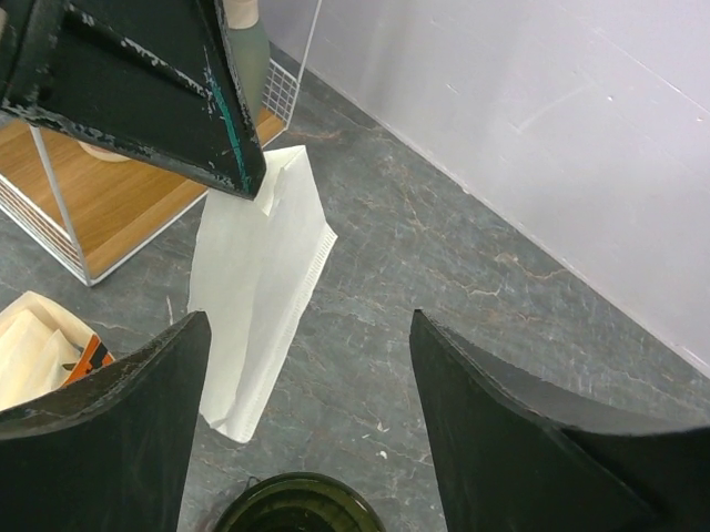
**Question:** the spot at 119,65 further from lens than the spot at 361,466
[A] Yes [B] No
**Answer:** [B] No

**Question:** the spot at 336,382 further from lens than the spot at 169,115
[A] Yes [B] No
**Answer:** [A] Yes

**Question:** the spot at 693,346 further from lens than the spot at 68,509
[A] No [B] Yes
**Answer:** [B] Yes

